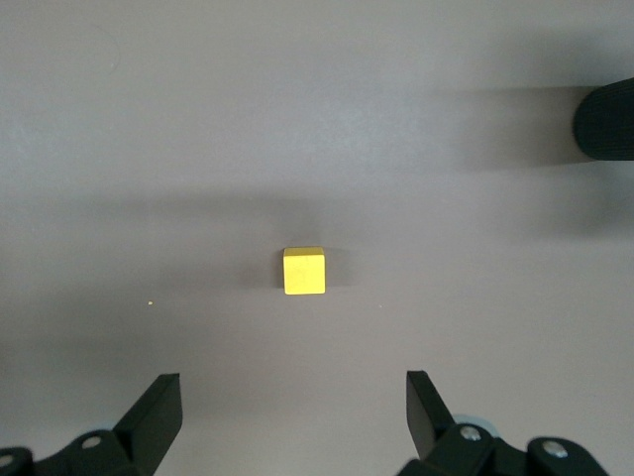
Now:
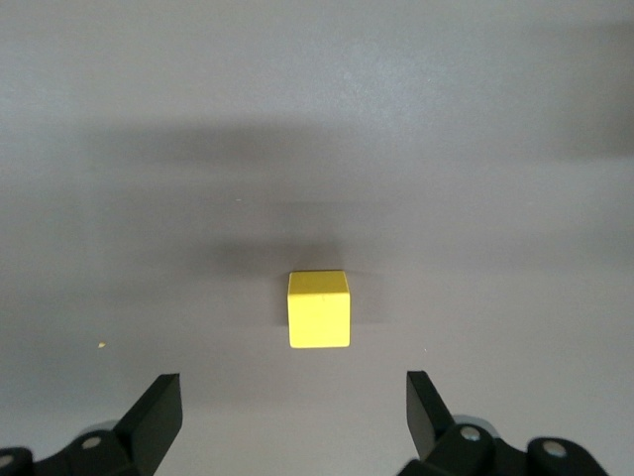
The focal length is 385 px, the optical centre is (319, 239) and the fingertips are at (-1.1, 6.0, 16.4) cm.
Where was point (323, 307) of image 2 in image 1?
[306, 265]
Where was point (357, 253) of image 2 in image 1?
[329, 234]
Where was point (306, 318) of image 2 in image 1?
[295, 272]
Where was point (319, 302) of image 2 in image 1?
[303, 261]
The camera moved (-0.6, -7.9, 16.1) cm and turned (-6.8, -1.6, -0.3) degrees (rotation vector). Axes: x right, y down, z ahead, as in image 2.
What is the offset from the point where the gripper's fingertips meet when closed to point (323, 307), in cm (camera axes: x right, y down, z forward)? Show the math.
In image 1: (306, 265)
Lens distortion: small
With the camera's turn undone = (306, 265) rotated by (6.8, 1.6, 0.3) degrees = (317, 219)
Parallax in y = 219 - 307 = -88 px
Pixels from centre = 219 - 239 = -20 px
Depth = (focal length * move down - pixels from centre * move ahead) / parallax = (385 * (-7.9) - (-20) * 16.1) / (-88) = (-3041.5 - (-322)) / (-88) = -2719.5 / (-88) = 30.9 cm
Right of the camera = (x - centre x) * depth / focal length = (323 - 319) * 30.9 / 385 = 0.3 cm
Down from the camera = (y - centre y) * depth / focal length = (307 - 239) * 30.9 / 385 = 5.5 cm
From the fingertips = (right, down, depth) - fingertips = (0.3, 5.5, 30.9) - (-1.1, 6.0, 16.4) = (1.4, -0.5, 14.5) cm
Is that point where the fingertips would close? no
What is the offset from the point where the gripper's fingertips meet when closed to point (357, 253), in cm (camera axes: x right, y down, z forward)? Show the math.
In image 1: (329, 234)
Lens distortion: small
With the camera's turn undone = (329, 234) rotated by (6.8, 1.6, 0.3) degrees = (340, 188)
Parallax in y = 188 - 253 = -65 px
Pixels from centre = 188 - 239 = -51 px
Depth = (focal length * move down - pixels from centre * move ahead) / parallax = (385 * (-7.9) - (-51) * 16.1) / (-65) = (-3041.5 - (-821.1)) / (-65) = -2220.4 / (-65) = 34.2 cm
Right of the camera = (x - centre x) * depth / focal length = (357 - 319) * 34.2 / 385 = 3.4 cm
Down from the camera = (y - centre y) * depth / focal length = (253 - 239) * 34.2 / 385 = 1.2 cm
From the fingertips = (right, down, depth) - fingertips = (3.4, 1.2, 34.2) - (-1.1, 6.0, 16.4) = (4.5, -4.8, 17.8) cm
Is that point where the fingertips would close? no
